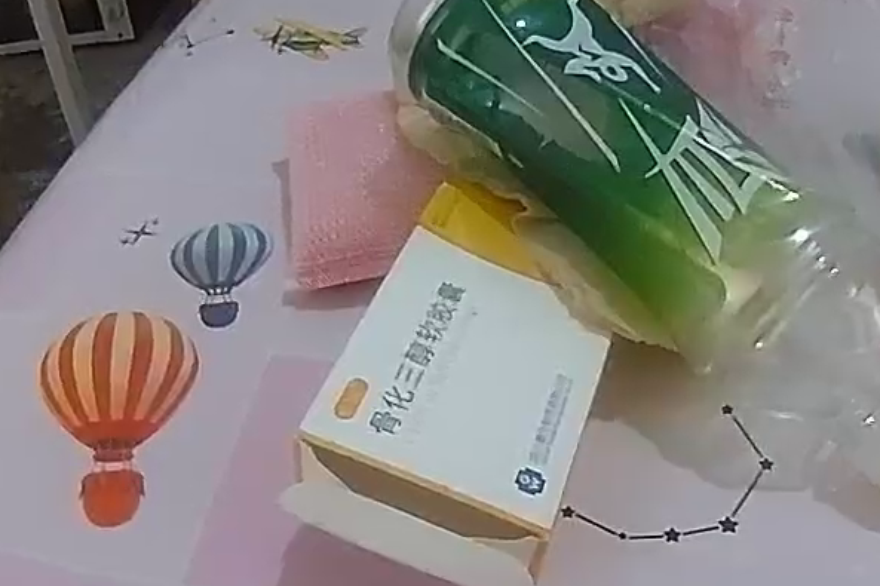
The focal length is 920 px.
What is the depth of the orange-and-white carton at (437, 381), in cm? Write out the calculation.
Real size ≈ 7.3 cm
Endpoints: (345, 345), (581, 438)
Size in the image = sqrt((581 - 345)^2 + (438 - 345)^2) = 254 px
Distance = focal length * real size / size in the image = 920 * 7.3 / 254 = 26.4 cm
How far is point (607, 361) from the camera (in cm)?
31.6
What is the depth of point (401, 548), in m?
0.240
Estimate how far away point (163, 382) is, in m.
0.310
